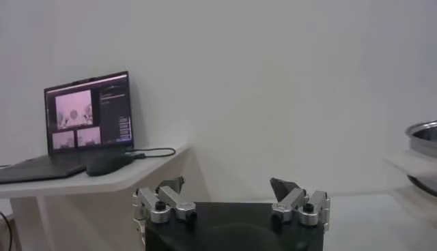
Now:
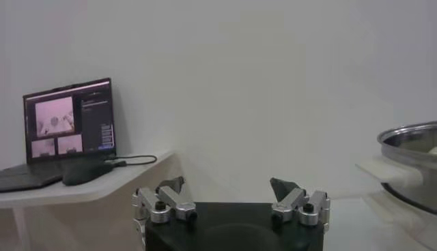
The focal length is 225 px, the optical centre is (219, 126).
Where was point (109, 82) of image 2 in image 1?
[127, 75]
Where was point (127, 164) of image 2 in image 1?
[146, 156]
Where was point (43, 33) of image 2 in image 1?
[62, 28]
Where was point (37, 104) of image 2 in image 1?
[57, 97]
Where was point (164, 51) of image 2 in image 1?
[180, 44]
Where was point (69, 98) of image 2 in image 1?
[88, 91]
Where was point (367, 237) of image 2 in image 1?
[389, 233]
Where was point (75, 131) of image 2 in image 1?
[93, 123]
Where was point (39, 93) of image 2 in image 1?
[59, 87]
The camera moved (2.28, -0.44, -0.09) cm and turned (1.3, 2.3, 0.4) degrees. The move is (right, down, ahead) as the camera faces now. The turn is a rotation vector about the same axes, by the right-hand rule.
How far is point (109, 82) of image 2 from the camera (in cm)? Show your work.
Match in image 1: (127, 75)
Lens distortion: small
Without the rotation = (127, 75) rotated by (-1.3, -2.3, -0.4) degrees = (116, 80)
Shift in x = 116 - 109 = 7 px, too small to triangulate
Depth by eye ~ 70.1 cm
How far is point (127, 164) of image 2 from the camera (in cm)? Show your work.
Match in image 1: (146, 156)
Lens distortion: small
Without the rotation = (146, 156) rotated by (-1.3, -2.3, -0.4) degrees = (136, 162)
Shift in x = 136 - 127 = 9 px, too small to triangulate
Depth by eye ~ 54.5 cm
